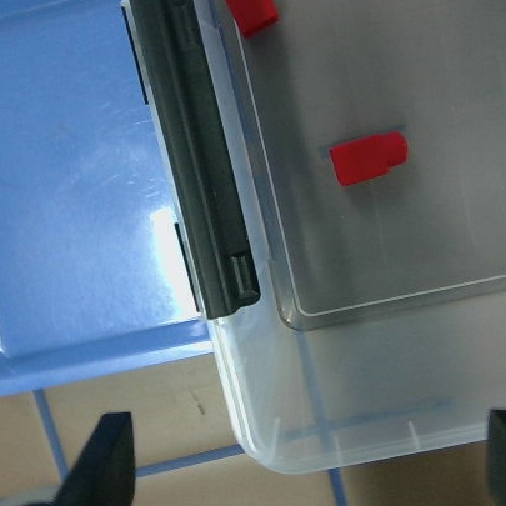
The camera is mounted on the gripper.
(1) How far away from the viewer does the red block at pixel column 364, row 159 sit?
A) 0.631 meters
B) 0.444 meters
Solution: B
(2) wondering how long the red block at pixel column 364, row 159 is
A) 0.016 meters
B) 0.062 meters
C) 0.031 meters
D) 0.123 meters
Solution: B
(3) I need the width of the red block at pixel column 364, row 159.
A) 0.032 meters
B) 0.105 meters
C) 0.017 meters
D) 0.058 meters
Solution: A
